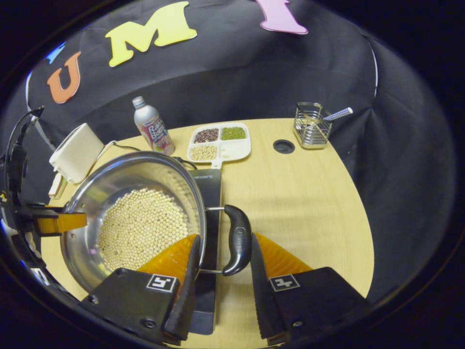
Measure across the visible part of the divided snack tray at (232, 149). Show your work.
Actual size ≈ 15.2 cm
Edge pixels: (187, 150), (250, 142)
Apparent size = √((250 − 187)² + (150 − 142)²) = 64 px
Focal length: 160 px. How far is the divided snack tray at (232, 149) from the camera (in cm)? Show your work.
Distance = focal length × actual size ÷ apparent size = 160 × 15.2 ÷ 64 = 38.0 cm
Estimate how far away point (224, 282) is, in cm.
18.4
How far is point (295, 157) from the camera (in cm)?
32.0
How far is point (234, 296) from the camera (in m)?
0.17
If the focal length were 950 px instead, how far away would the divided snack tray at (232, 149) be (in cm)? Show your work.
Distance = focal length × actual size ÷ apparent size = 950 × 15.2 ÷ 64 = 225.6 cm
